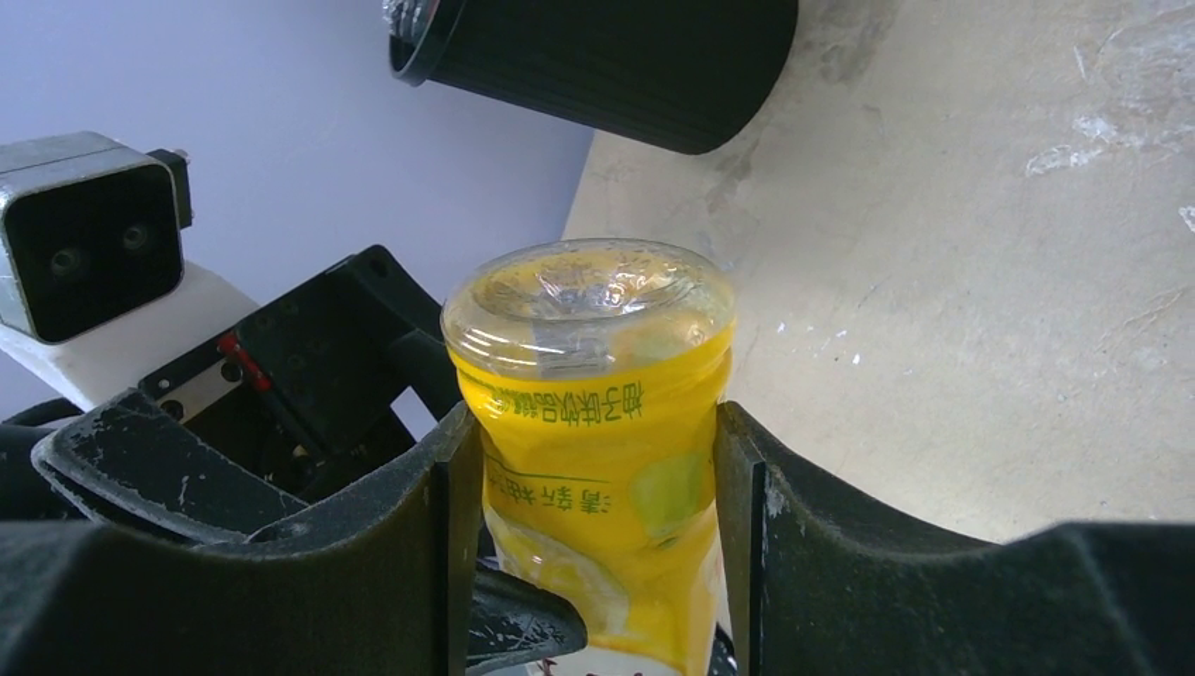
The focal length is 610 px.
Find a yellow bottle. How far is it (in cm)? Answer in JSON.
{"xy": [591, 320], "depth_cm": 11.8}
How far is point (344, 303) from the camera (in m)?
0.207
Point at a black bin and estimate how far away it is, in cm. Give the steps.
Location: (648, 69)
Opposite edges: (398, 77), (777, 77)
Apparent size = 777 - 398 = 379 px
Real size ≈ 29.6 cm
Depth = focal length × real size / apparent size = 610 × 29.6 / 379 = 47.6 cm
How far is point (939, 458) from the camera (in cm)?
34.4
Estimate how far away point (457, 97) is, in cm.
70.8
